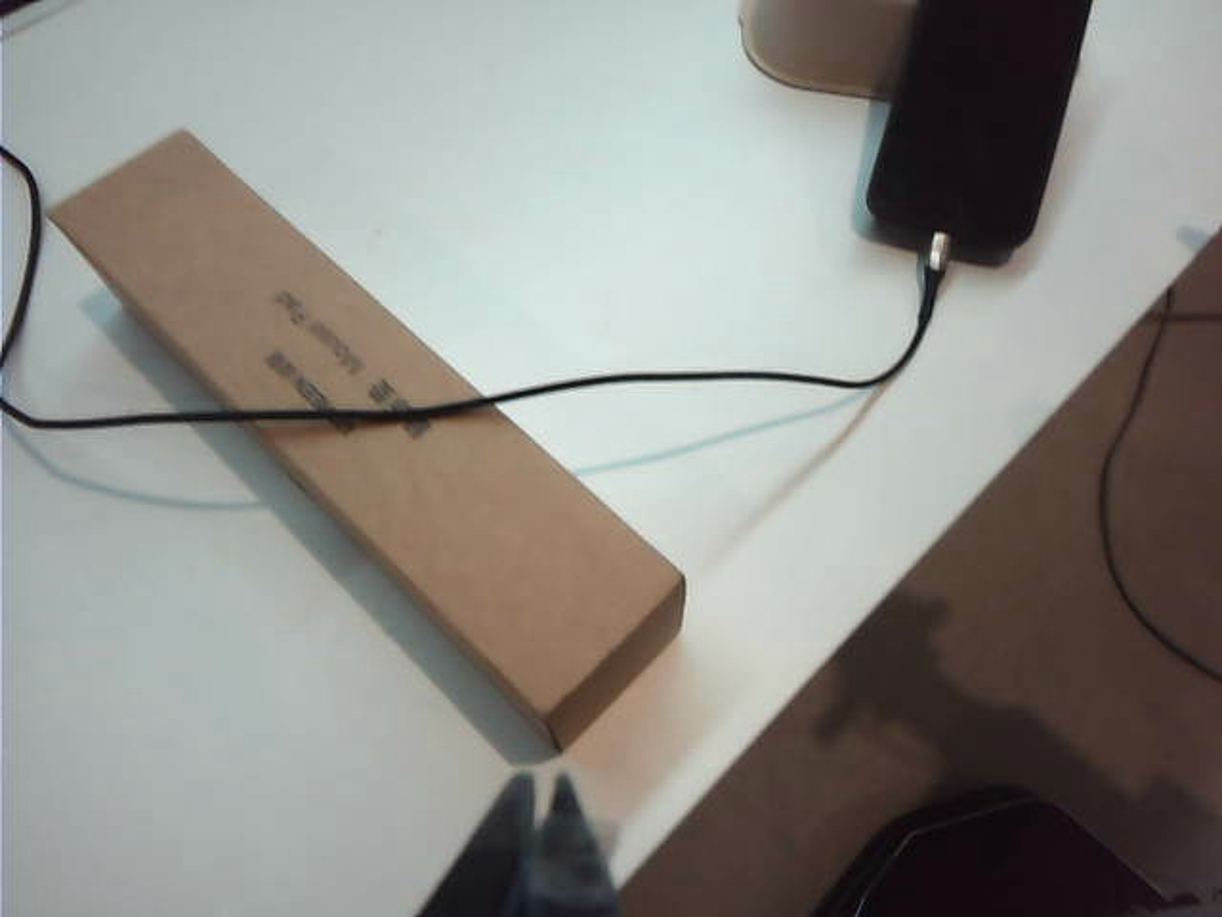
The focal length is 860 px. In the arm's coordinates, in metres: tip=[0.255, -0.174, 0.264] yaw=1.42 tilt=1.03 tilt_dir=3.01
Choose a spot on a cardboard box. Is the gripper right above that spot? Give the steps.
Cardboard box: at (537, 577)
Where the gripper would land: (615, 912)
Error right in the picture ≈ -0.026 m
Error up in the picture ≈ 0.092 m
Picture right, in the arm's axes = (cos(yaw), sin(yaw)) = (cos(1.42), sin(1.42)) = (0.150, 0.989)
Picture up, in the arm's axes = (-sin(yaw), cos(yaw)) = (-0.989, 0.150)
Move = error right × picture right + error up × picture up = -0.026 × (0.150, 0.989) + 0.092 × (-0.989, 0.150) = (-0.095, -0.012) m
New position = tip + move = (0.255, -0.174) + (-0.095, -0.012) = (0.160, -0.186) m
Length of the move = √((-0.095)² + (-0.012)²) = 0.096 m
Lined up (within 0.02 m)? 0.096 ≥ 0.02, so no
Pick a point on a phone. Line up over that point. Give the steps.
Phone: at (982, 94)
Where the gripper would land: (615, 912)
Error right in the picture ≈ 0.169 m
Error up in the picture ≈ 0.352 m
Picture right, in the arm's axes = (cos(yaw), sin(yaw)) = (cos(1.42), sin(1.42)) = (0.150, 0.989)
Picture up, in the arm's axes = (-sin(yaw), cos(yaw)) = (-0.989, 0.150)
Move = error right × picture right + error up × picture up = 0.169 × (0.150, 0.989) + 0.352 × (-0.989, 0.150) = (-0.323, 0.220) m
New position = tip + move = (0.255, -0.174) + (-0.323, 0.220) = (-0.068, 0.046) m
Length of the move = √((-0.323)² + 0.220²) = 0.391 m
Already lined up (within 0.02 m)? 0.391 ≥ 0.02, so no
